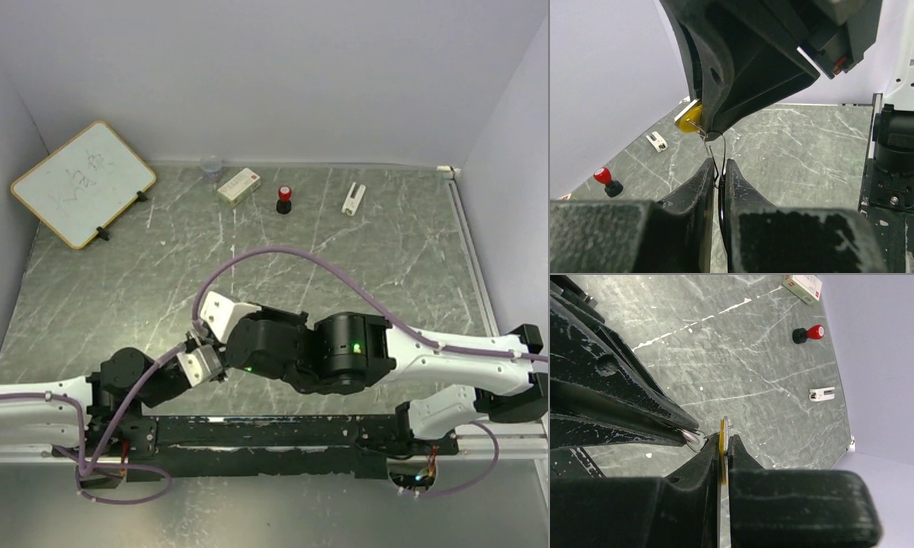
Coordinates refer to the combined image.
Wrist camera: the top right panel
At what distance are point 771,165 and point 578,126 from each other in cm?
57.4

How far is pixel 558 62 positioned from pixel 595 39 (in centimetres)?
12.5

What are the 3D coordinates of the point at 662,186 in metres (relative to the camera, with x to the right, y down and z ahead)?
(-0.171, 0.120, 0.553)

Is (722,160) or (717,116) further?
(722,160)

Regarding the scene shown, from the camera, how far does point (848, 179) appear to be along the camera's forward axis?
429 millimetres

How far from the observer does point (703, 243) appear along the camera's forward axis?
64mm

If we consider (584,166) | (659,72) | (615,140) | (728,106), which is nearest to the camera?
(728,106)

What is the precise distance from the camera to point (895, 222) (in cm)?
34.1

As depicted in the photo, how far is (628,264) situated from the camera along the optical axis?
0.03 m

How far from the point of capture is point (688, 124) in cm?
12.8

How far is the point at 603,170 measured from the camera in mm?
541

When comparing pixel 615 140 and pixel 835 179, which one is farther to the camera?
pixel 615 140

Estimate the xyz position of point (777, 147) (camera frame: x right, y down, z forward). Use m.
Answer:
(0.114, 0.024, 0.558)

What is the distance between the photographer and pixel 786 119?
64.6cm

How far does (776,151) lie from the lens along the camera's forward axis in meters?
0.55

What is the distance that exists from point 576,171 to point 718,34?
77.5 cm

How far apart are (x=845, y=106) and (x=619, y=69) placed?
28.12 inches
